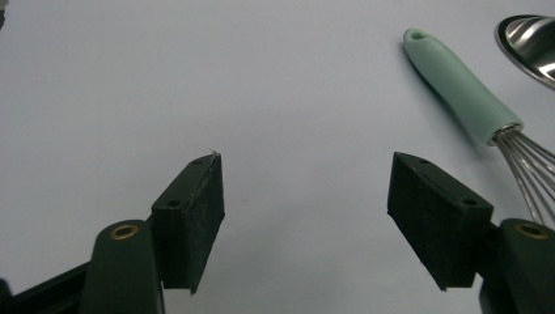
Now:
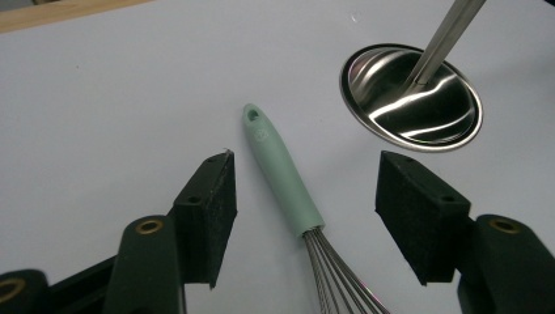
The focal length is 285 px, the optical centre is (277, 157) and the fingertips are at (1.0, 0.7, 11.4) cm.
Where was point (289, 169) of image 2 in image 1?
[466, 74]
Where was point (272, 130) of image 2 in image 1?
[442, 45]
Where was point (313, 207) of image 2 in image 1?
[502, 107]
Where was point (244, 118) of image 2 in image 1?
[406, 38]
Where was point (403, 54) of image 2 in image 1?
out of view
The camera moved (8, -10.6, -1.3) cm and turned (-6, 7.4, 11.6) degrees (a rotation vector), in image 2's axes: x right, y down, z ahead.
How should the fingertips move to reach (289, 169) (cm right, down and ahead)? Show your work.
Same point in image 1: (466, 74)
Lens distortion: small
Corrected for the turn = (466, 74) rotated by (6, -7.4, -11.6) degrees = (401, 15)
Shift in y = 15 − 169 = -154 px
Pixels from centre = 15 − 157 = -142 px
Depth = (focal length × move down − pixels from centre × move ahead) / shift = (285 × (-10.6) − (-142) × (-1.3)) / (-154) = (-3021 − 184.6) / (-154) = -3205.6 / (-154) = 20.8 cm
Right of the camera = (x − centre x) × depth / focal length = (289 − 277) × 20.8 / 285 = 0.9 cm
Down from the camera = (y − centre y) × depth / focal length = (169 − 157) × 20.8 / 285 = 0.9 cm
Offset = (right, down, depth) − fingertips = (0.9, 0.9, 20.8) − (1.0, 0.7, 11.4) = (-0.1, 0.2, 9.4) cm
Between the fingers? no
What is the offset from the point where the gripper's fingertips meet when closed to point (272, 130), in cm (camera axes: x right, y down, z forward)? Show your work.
Same point in image 1: (442, 45)
Lens distortion: small
Corrected for the turn = (442, 45) rotated by (6, -7.4, -11.6) degrees = (375, -11)
Shift in y = -11 − 130 = -141 px
Pixels from centre = -11 − 157 = -168 px
Depth = (focal length × move down − pixels from centre × move ahead) / shift = (285 × (-10.6) − (-168) × (-1.3)) / (-141) = (-3021 − 218.4) / (-141) = -3239.4 / (-141) = 23.0 cm
Right of the camera = (x − centre x) × depth / focal length = (272 − 277) × 23.0 / 285 = -0.4 cm
Down from the camera = (y − centre y) × depth / focal length = (130 − 157) × 23.0 / 285 = -2.2 cm
Offset = (right, down, depth) − fingertips = (-0.4, -2.2, 23.0) − (1.0, 0.7, 11.4) = (-1.4, -2.9, 11.6) cm
Between the fingers? no
